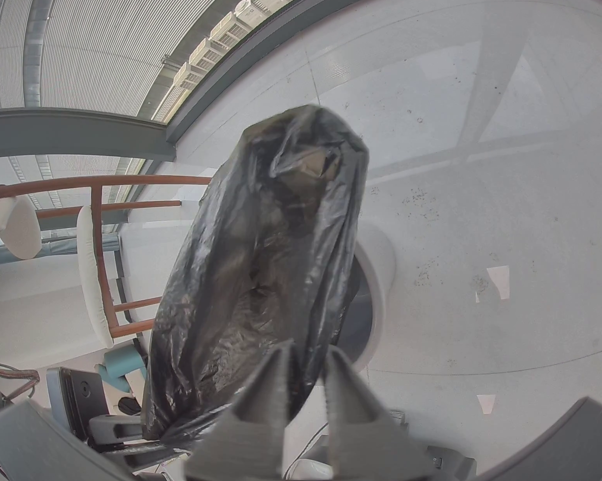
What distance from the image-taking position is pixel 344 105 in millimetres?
388

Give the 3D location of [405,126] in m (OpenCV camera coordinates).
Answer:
(0.196, -0.218, 0.325)

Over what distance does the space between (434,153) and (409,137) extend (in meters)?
0.06

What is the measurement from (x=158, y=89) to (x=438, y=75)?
907 mm

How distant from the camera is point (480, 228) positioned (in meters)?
0.28

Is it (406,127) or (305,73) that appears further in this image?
(305,73)

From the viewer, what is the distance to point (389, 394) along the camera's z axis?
395 millimetres

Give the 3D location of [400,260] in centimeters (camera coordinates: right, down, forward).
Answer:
(19.1, 3.8, 36.6)

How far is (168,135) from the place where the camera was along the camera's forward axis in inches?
31.59

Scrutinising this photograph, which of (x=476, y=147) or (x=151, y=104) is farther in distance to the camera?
(x=151, y=104)

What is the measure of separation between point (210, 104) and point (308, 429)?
1.28 m

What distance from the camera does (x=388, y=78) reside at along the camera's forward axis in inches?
12.78

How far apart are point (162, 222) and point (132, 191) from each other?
67.2 centimetres

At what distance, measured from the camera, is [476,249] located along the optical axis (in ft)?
0.92

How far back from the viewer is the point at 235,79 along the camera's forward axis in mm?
571

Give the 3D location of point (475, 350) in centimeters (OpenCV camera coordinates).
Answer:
(34.1, 21.6, 28.4)

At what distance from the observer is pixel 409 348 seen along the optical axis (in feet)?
1.20

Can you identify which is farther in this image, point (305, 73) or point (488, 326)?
point (305, 73)

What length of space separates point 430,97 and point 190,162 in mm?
873

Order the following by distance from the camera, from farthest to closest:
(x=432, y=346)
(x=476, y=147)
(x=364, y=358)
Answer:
1. (x=432, y=346)
2. (x=476, y=147)
3. (x=364, y=358)

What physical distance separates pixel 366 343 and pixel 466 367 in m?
0.35

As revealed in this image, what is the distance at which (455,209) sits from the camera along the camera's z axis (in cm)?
29.7

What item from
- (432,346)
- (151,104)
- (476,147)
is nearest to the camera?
(476,147)
